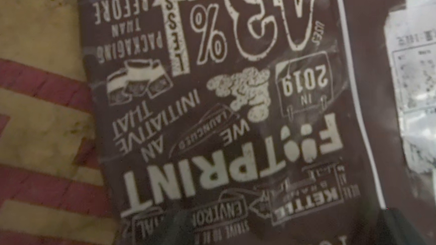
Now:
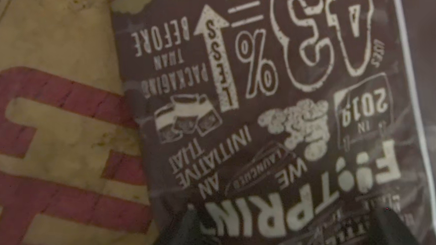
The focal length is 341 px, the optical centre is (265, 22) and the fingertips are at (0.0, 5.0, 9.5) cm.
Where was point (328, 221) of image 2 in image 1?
[276, 189]
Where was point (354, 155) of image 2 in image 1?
[297, 125]
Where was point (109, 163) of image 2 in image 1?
[81, 150]
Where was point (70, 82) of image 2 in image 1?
[45, 72]
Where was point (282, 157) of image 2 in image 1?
[227, 117]
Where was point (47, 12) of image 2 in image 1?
[24, 9]
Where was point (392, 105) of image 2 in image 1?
[332, 81]
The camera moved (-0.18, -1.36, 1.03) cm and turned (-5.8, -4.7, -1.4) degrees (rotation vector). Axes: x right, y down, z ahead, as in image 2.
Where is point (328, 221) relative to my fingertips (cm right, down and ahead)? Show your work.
In image 1: (276, 189)
Lens distortion: small
With the camera's turn undone = (276, 189) rotated by (5.8, 4.7, 1.4) degrees = (300, 149)
Parallax in y = 149 - 221 = -72 px
Pixels from centre = 149 - 22 = 127 px
Depth = (focal length * move down - pixels from centre * move ahead) / parallax = (341 * (-1.36) - 127 * 1.03) / (-72) = (-463.76 - 130.81) / (-72) = -594.57 / (-72) = 8.3 cm
Right of the camera ≈ 1.5 cm
Down from the camera ≈ 4.5 cm
From the fingertips = (right, down, depth) - fingertips = (1.5, 4.5, 8.3) - (0.0, 5.0, 9.5) = (1.5, -0.5, -1.2) cm
Between the fingers? maybe
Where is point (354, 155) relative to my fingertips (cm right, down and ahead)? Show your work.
In image 1: (297, 125)
Lens distortion: small
With the camera's turn undone = (297, 125) rotated by (5.8, 4.7, 1.4) degrees = (322, 90)
Parallax in y = 90 - 155 = -65 px
Pixels from centre = 90 - 22 = 68 px
Depth = (focal length * move down - pixels from centre * move ahead) / parallax = (341 * (-1.36) - 68 * 1.03) / (-65) = (-463.76 - 70.04) / (-65) = -533.8 / (-65) = 8.2 cm
Right of the camera ≈ 2.1 cm
Down from the camera ≈ 3.0 cm
From the fingertips = (right, down, depth) - fingertips = (2.1, 3.0, 8.2) - (0.0, 5.0, 9.5) = (2.1, -2.0, -1.3) cm
Between the fingers? no
